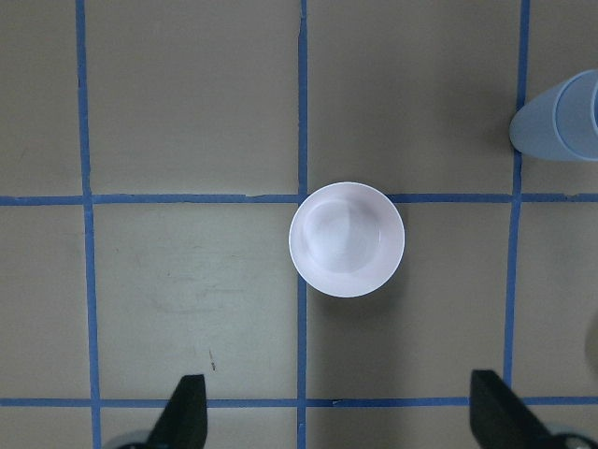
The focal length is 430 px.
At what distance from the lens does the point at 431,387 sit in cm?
50.1

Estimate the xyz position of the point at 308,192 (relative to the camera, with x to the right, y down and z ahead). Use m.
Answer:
(0.006, -0.035, 0.481)

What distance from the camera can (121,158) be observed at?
0.48 m

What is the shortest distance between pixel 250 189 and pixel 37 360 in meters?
0.32

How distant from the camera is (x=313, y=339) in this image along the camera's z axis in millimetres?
495

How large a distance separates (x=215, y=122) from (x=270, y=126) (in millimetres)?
61

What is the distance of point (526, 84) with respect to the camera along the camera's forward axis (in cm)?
47.1

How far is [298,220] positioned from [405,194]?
0.12 m

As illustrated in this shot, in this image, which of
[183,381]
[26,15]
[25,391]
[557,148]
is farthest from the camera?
[25,391]

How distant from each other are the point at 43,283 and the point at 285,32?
1.275 feet

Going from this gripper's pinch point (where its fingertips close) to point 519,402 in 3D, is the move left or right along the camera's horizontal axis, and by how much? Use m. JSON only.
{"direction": "right", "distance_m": 0.049}

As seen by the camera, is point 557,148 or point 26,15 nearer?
point 557,148

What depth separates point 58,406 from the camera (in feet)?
1.64

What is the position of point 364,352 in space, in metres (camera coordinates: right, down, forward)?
(0.071, 0.148, 0.497)

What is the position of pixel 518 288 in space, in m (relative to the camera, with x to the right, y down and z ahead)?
(0.245, 0.074, 0.492)

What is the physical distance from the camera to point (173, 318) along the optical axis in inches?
19.39

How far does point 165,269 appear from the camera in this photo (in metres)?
0.49

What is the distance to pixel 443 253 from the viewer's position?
0.49 m

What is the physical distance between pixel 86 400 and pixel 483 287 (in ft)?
1.56

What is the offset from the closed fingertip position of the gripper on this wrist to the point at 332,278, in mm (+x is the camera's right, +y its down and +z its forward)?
(20, 1, 311)

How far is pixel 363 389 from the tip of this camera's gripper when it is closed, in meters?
0.37

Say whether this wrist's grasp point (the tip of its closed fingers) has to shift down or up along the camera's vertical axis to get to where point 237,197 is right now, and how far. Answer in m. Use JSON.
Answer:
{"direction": "up", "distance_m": 0.087}

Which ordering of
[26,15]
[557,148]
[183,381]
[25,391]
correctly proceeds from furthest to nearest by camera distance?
[25,391] > [26,15] > [557,148] > [183,381]

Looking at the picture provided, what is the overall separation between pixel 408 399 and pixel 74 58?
0.54 meters

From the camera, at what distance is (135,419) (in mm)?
503

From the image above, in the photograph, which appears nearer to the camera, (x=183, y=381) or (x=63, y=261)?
(x=183, y=381)
